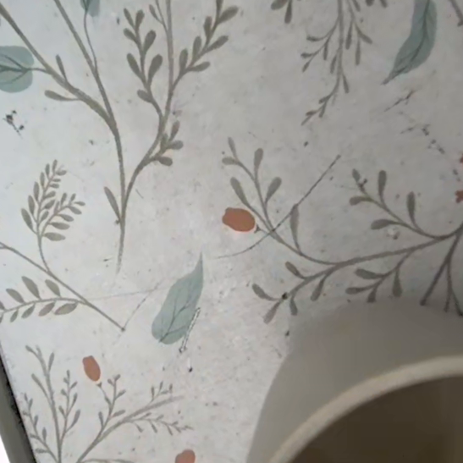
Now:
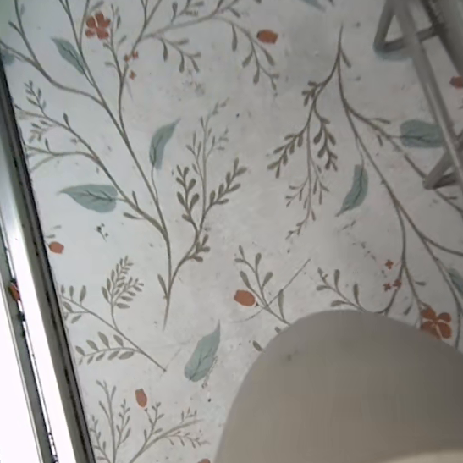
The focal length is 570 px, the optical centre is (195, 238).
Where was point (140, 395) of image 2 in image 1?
[89, 365]
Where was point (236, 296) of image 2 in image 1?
[226, 217]
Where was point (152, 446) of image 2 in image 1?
[112, 434]
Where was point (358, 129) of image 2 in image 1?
out of view
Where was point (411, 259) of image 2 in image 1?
out of view
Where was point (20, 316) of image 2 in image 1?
out of view
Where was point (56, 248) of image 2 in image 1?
out of view
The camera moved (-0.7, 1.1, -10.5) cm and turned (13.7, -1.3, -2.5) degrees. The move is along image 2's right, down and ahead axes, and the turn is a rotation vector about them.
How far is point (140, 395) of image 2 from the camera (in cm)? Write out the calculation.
In image 1: (89, 365)
Lens distortion: small, but non-square pixels can throw off triangulation
Estimated depth ≈ 28.9 cm
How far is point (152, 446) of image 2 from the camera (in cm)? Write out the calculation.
In image 1: (112, 434)
Lens distortion: small, but non-square pixels can throw off triangulation
Estimated depth ≈ 28.4 cm
